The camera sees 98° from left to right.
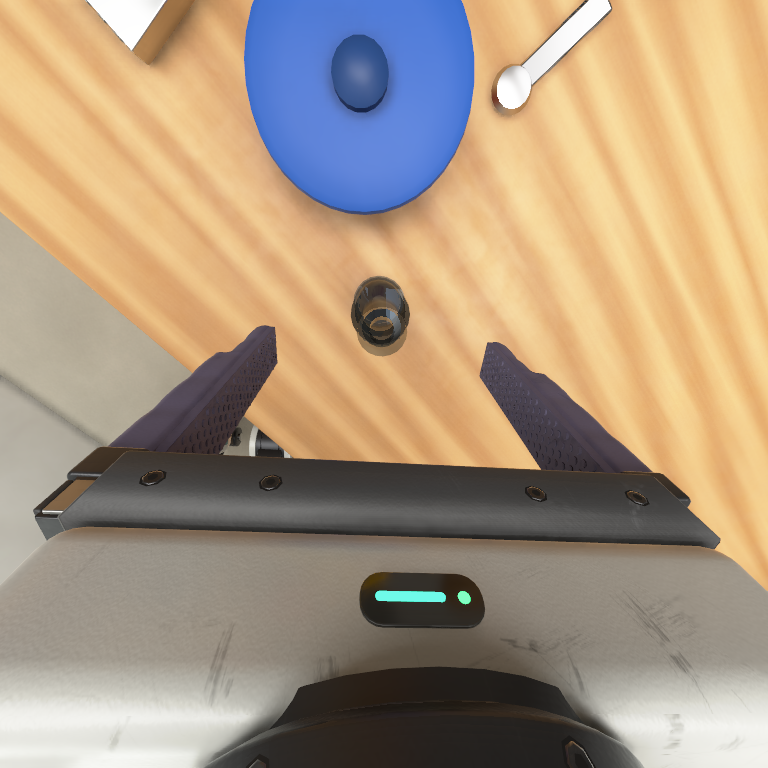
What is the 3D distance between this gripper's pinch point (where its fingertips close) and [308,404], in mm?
314

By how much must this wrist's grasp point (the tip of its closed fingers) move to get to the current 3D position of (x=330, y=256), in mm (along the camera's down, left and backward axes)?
(-141, 66, -210)

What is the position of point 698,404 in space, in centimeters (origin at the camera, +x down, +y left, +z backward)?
(3.2, -48.9, -51.5)

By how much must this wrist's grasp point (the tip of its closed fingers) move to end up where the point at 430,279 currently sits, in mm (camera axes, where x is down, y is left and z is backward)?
(-116, -62, -224)

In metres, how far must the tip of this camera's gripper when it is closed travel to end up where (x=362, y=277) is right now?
0.251

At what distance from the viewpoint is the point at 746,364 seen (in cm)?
49.1

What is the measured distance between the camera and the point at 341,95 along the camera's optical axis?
0.257 metres

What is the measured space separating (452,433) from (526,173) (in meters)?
0.356

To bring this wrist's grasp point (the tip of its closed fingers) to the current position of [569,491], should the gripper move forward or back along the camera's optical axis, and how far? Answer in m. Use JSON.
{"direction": "back", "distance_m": 0.131}

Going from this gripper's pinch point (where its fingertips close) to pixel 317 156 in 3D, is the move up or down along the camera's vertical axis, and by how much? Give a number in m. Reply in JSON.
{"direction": "up", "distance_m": 0.174}

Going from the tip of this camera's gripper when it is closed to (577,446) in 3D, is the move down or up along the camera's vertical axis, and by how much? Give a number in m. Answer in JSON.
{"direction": "down", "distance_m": 0.041}

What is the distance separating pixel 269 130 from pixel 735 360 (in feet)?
2.206

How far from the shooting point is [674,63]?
1.157ft

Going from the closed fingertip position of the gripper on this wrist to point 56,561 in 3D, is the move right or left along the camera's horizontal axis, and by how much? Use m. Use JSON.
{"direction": "left", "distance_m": 0.049}

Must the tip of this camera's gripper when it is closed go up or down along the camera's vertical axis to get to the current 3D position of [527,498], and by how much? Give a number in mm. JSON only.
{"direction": "down", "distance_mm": 45}

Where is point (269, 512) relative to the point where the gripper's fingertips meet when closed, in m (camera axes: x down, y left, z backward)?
(0.044, 0.021, 0.143)

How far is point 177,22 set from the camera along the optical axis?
327 millimetres

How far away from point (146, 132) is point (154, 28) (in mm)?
89

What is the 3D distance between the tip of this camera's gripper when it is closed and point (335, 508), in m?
0.148

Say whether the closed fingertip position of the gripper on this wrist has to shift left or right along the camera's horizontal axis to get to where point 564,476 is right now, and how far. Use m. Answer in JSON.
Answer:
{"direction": "right", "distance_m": 0.045}
